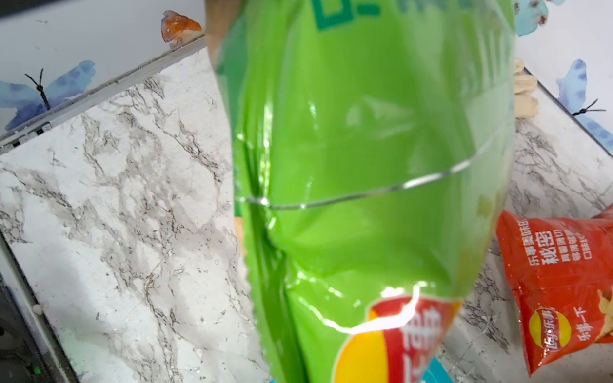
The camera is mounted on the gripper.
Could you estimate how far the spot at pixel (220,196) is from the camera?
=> Its depth is about 412 mm.
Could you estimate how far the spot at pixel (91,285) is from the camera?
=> Its depth is about 366 mm.
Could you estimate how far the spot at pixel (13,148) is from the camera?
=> Its depth is about 434 mm.
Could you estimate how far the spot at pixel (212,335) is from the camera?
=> Its depth is about 352 mm.
